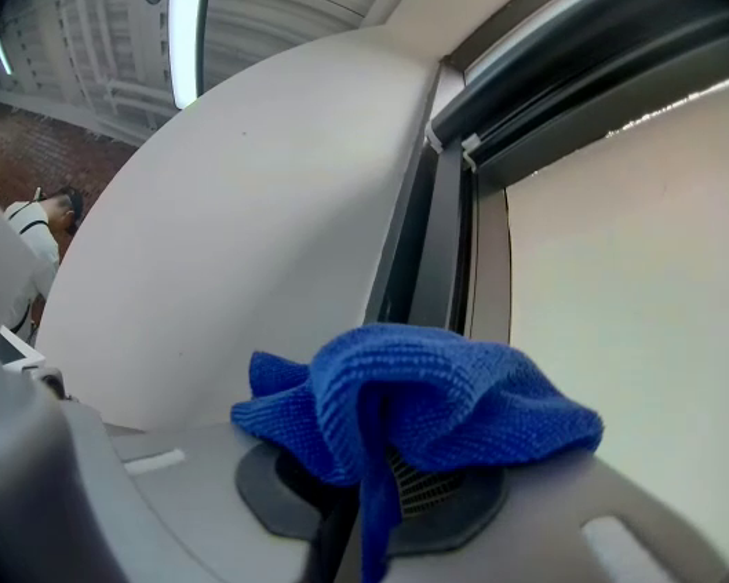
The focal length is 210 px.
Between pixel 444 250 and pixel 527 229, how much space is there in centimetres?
11.2

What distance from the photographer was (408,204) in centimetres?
20.0

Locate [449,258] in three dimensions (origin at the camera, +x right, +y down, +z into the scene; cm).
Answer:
(5.3, -2.1, 12.4)

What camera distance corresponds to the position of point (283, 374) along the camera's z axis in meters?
0.090

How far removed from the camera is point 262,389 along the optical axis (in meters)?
0.089

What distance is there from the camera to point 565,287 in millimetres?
116

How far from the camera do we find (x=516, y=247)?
16.9 cm

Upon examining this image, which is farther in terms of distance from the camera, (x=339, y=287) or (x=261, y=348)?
(x=339, y=287)

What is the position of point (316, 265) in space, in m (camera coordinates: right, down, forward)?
(-0.043, -0.024, 0.185)

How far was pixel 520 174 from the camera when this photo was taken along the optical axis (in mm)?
171

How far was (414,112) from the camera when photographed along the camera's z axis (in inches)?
12.82

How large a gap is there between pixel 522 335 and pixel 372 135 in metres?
0.305

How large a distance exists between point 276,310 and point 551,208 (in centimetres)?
26.1

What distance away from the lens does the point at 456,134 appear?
0.170 m

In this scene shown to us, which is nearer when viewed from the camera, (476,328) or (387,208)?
(476,328)

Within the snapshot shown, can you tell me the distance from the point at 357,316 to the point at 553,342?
0.522 feet

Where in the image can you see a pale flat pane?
[653, 268]

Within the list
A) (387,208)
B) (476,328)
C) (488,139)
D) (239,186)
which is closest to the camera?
(476,328)
